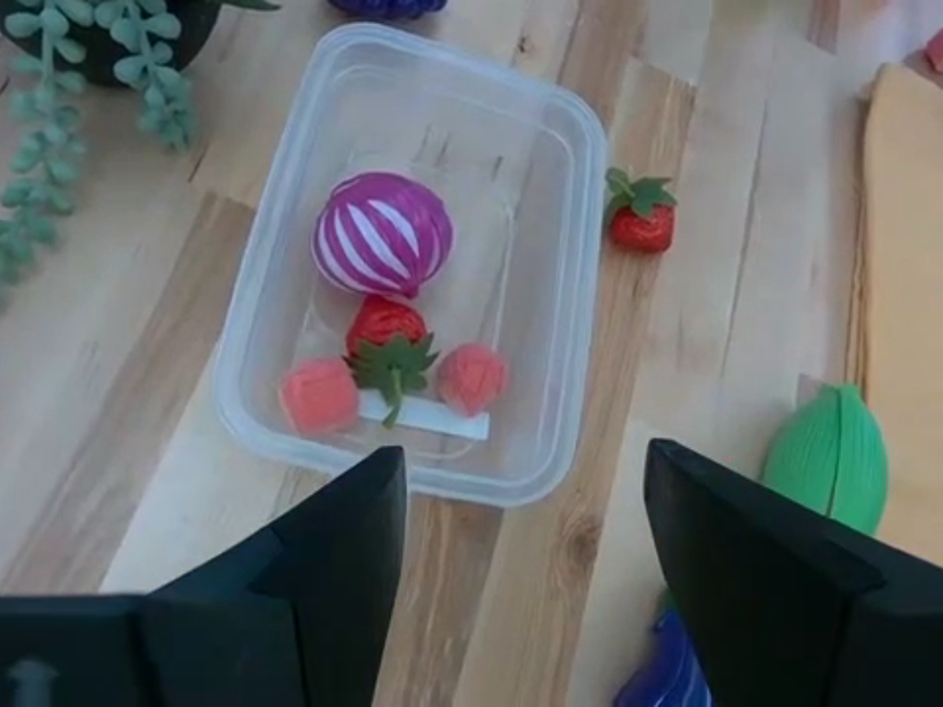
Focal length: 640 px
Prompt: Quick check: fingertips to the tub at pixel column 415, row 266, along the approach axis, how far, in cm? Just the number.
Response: 13.5

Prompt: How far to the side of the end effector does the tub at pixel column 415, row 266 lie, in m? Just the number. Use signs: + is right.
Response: -0.028

